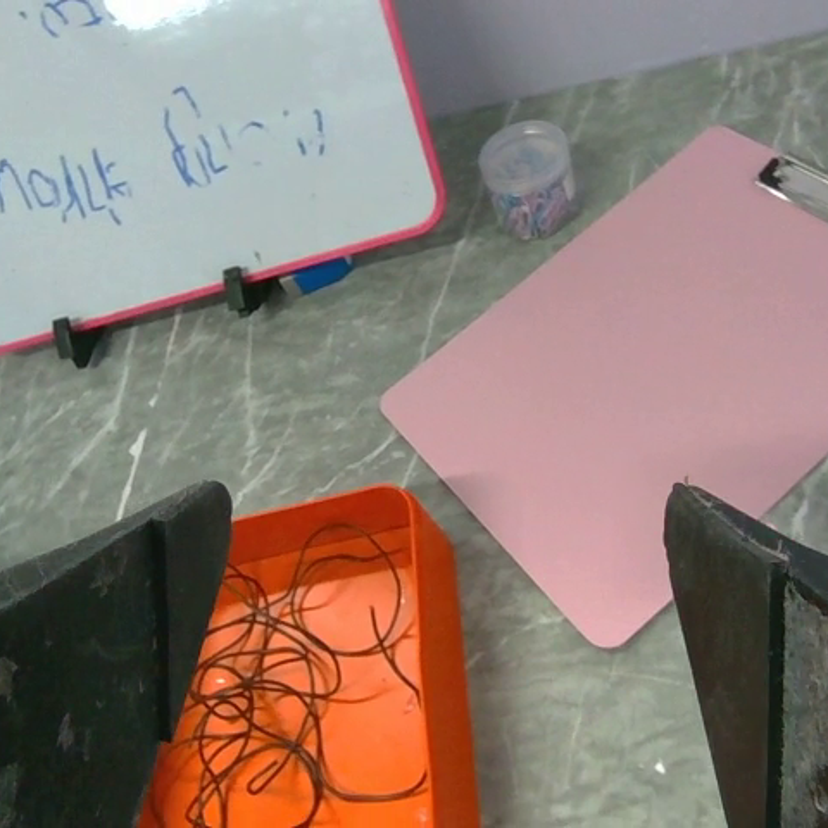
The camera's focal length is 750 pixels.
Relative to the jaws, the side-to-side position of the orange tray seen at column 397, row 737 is 3 centimeters left.
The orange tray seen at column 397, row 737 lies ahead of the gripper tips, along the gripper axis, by 3 centimeters.
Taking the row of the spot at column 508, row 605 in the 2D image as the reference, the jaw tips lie above it.
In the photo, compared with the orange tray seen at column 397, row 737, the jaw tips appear higher.
